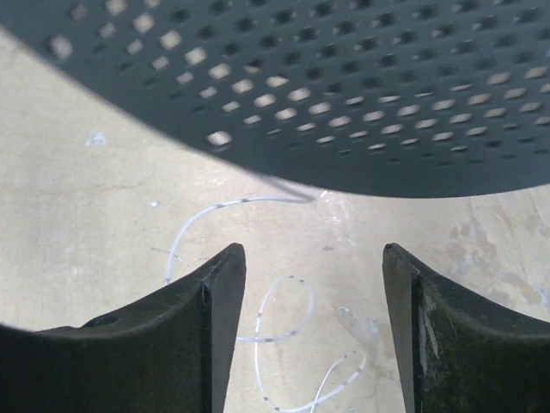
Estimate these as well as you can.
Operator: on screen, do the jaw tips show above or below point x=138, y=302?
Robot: Above.
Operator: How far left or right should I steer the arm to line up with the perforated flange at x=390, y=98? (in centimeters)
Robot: Right by 1.3 centimeters.
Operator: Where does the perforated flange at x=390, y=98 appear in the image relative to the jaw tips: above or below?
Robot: Above.
